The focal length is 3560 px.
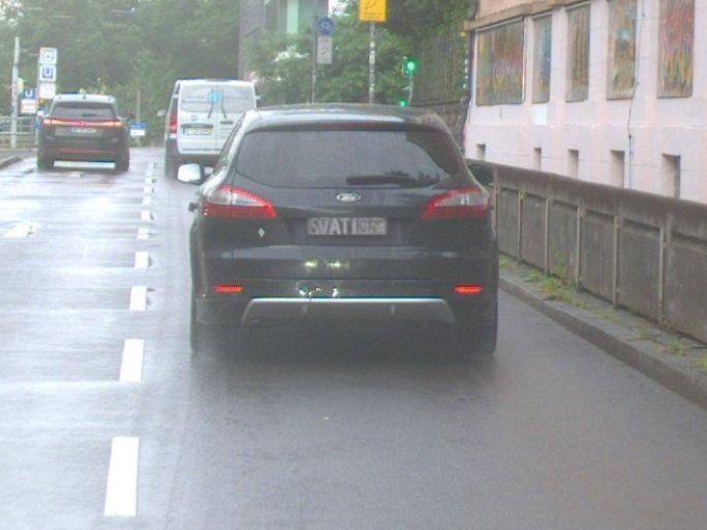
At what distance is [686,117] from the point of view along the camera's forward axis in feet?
122

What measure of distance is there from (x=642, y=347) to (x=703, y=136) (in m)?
14.5

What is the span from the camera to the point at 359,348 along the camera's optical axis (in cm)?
2216

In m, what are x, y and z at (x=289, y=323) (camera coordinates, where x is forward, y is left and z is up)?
(19.80, 0.35, -0.32)

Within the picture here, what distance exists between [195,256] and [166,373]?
694 millimetres

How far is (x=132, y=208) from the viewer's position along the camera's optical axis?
7158 centimetres

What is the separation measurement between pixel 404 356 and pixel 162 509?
798cm

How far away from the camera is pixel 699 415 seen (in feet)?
58.5

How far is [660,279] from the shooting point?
23.2 meters

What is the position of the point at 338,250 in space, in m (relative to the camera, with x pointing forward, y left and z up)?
(19.52, 0.08, 0.07)

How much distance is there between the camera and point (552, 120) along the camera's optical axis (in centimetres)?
4987

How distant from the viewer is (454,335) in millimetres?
20488

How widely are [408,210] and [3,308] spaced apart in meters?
6.92

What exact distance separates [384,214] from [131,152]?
5230 centimetres

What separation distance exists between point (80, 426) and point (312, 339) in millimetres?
3685

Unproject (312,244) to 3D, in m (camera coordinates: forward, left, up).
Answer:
(19.76, 0.23, 0.11)

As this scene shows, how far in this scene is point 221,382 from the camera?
19.3 meters

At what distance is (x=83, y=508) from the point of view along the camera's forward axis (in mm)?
13297
